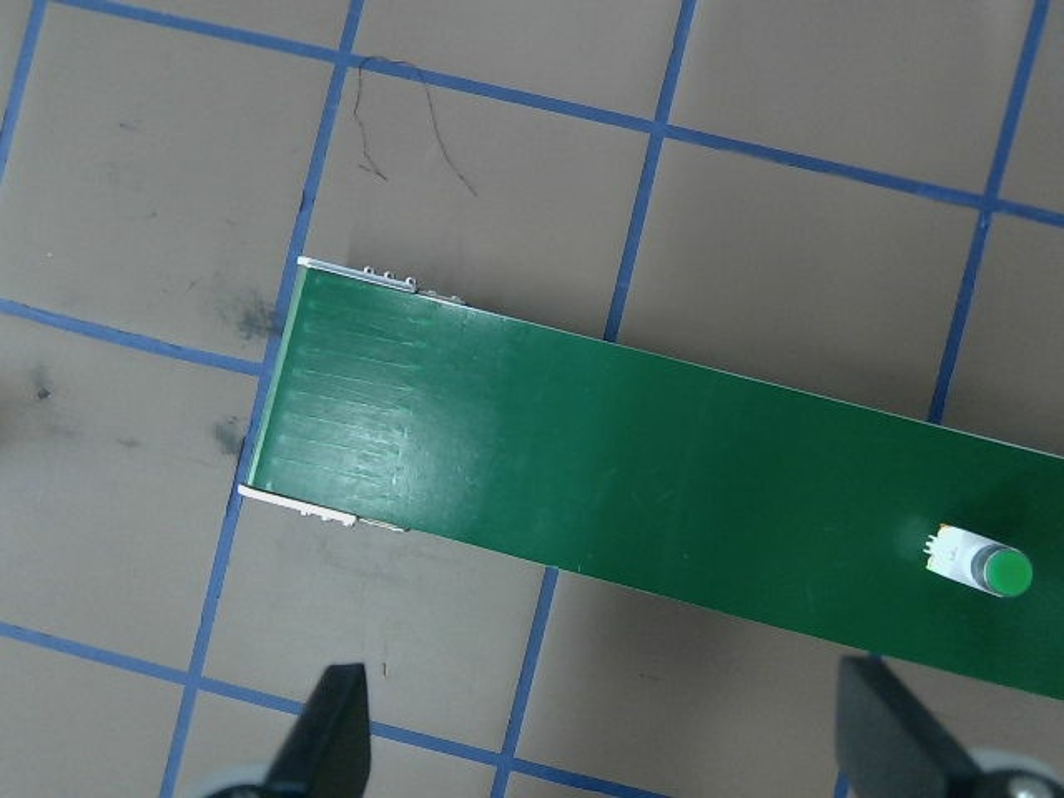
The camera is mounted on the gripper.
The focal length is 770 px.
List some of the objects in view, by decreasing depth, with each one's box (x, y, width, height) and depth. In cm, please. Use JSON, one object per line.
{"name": "green board", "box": [246, 269, 818, 429], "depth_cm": 48.8}
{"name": "white bottle with green cap", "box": [924, 524, 108, 73], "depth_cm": 43.1}

